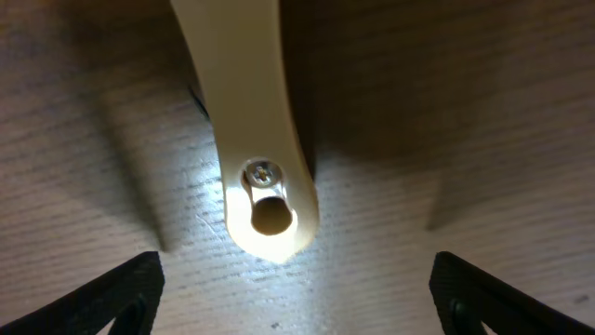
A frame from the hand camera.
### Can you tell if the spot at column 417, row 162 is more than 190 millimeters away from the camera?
no

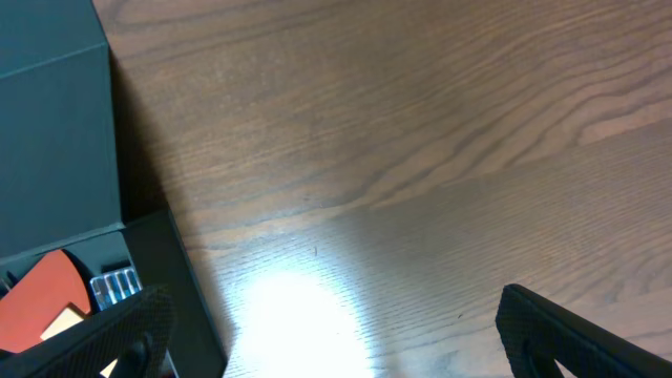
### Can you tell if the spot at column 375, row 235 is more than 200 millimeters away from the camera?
yes

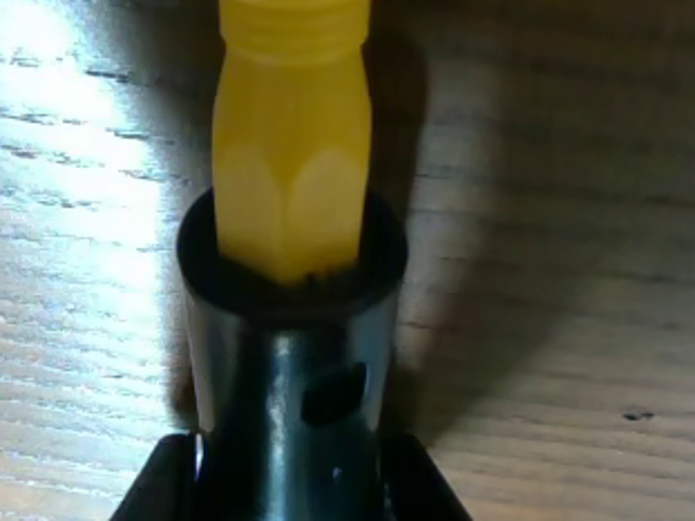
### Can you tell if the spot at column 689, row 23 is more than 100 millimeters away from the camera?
no

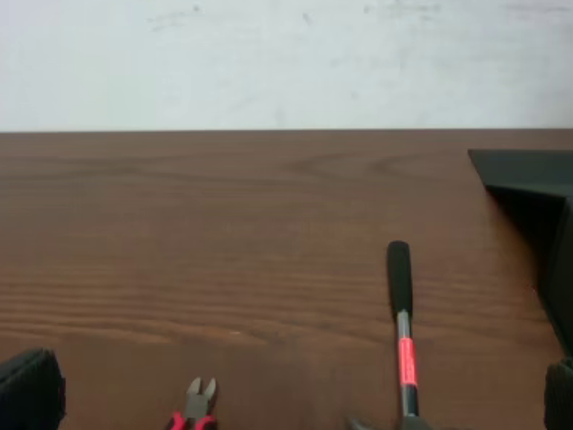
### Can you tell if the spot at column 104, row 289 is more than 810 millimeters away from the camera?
no

